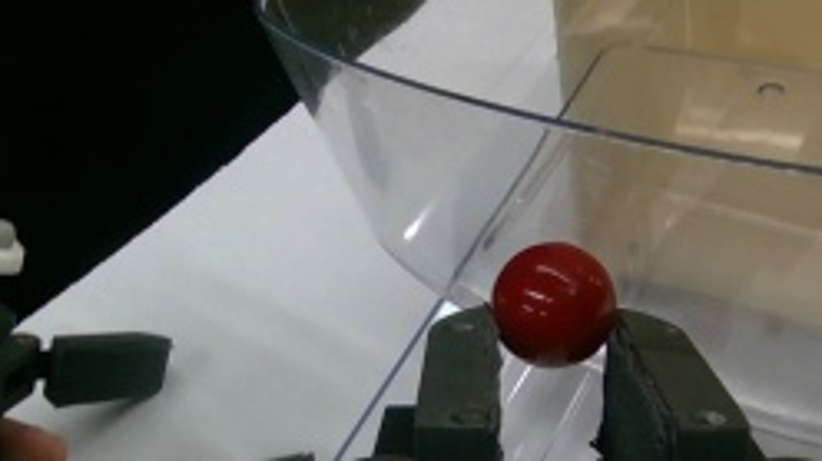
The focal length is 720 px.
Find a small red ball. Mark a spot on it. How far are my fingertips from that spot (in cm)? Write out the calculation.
Where the fingertips would meet: pixel (549, 366), depth: about 11.2 cm
Small red ball: pixel (555, 306), depth: about 10.1 cm
Ahead = object depth - fingertip depth = 10.1 - 11.2 = -1.1 cm
Right of the fingertips: about 0.0 cm
Down from the fingertips: about -0.9 cm
Distance = sqrt(ahead^2 + right^2 + down^2) = sqrt((-1.1)^2 + 0.0^2 + (-0.9)^2) = 1.4 cm
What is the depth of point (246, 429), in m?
0.255
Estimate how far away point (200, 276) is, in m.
0.313
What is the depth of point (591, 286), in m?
0.106
